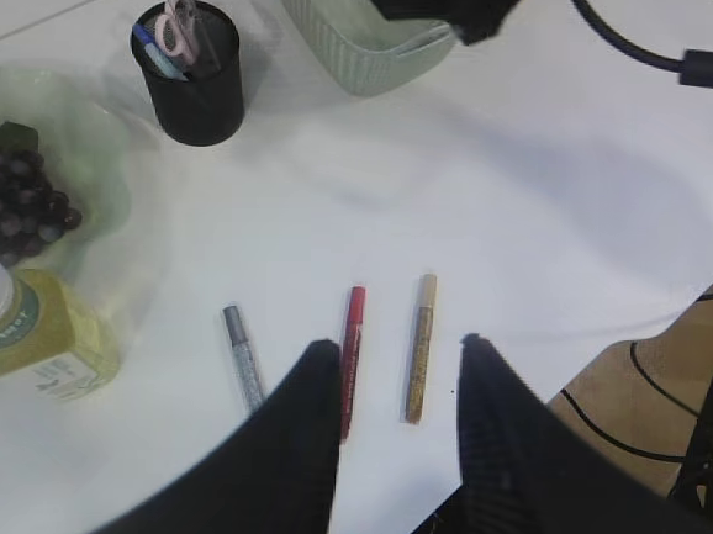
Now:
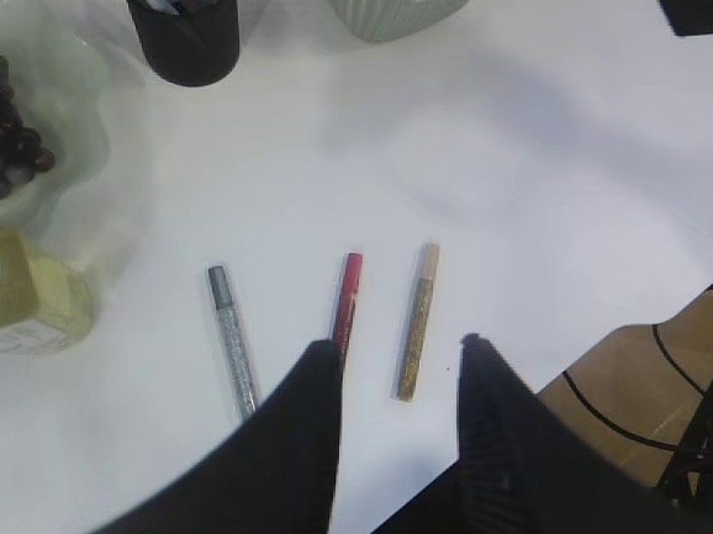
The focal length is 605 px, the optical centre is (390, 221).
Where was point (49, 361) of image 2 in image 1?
[80, 402]
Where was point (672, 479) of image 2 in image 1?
[679, 485]
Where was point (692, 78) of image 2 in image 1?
[662, 109]
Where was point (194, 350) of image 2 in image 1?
[212, 385]
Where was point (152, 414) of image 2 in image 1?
[175, 448]
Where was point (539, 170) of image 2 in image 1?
[525, 201]
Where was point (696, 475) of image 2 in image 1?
[703, 488]
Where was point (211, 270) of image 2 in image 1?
[226, 310]
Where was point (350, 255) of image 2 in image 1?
[354, 289]
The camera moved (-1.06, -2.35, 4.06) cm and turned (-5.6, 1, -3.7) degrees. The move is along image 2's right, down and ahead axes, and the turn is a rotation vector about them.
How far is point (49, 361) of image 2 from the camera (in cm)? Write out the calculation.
Same point in image 1: (80, 402)
Lens distortion: small
With the camera's turn undone = (80, 402) rotated by (5.6, -1, 3.7) degrees = (65, 320)
Shift in y = 320 − 361 = -41 px
Pixels from centre = 320 − 221 = 99 px
Depth = (focal length × move down − pixels from centre × move ahead) / shift = (605 × (-2.35) − 99 × 4.06) / (-41) = (-1421.75 − 401.94) / (-41) = -1823.69 / (-41) = 44.5 cm
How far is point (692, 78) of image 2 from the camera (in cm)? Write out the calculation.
Same point in image 1: (662, 109)
Lens distortion: small
With the camera's turn undone = (662, 109) rotated by (5.6, -1, 3.7) degrees = (664, 66)
Shift in x = 664 − 692 = -28 px
Pixels from centre = 664 − 390 = 274 px
Depth = (focal length × move right − pixels from centre × move ahead) / shift = (605 × (-1.06) − 274 × 4.06) / (-28) = (-641.3 − 1112.44) / (-28) = -1753.74 / (-28) = 62.6 cm
